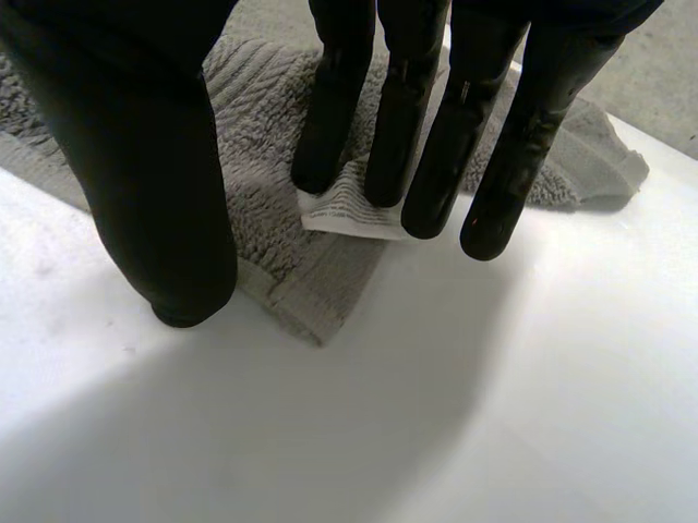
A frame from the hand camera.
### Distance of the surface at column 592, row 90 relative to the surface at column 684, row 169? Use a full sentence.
The actual distance between the surface at column 684, row 169 and the surface at column 592, row 90 is close to 5.8 inches.

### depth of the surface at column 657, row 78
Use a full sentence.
As far as I can tell, the surface at column 657, row 78 is 19.0 inches from the camera.

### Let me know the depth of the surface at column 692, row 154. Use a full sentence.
Seen from the camera, the surface at column 692, row 154 lies at a depth of 19.2 inches.

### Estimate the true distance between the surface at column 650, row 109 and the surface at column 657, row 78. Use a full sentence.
Going straight from the surface at column 650, row 109 to the surface at column 657, row 78 covers 1.3 inches.

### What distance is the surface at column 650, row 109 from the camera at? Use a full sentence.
The surface at column 650, row 109 appears at a camera distance of 19.5 inches.

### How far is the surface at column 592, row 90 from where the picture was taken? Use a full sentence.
The range from the camera to the surface at column 592, row 90 is 20.6 inches.

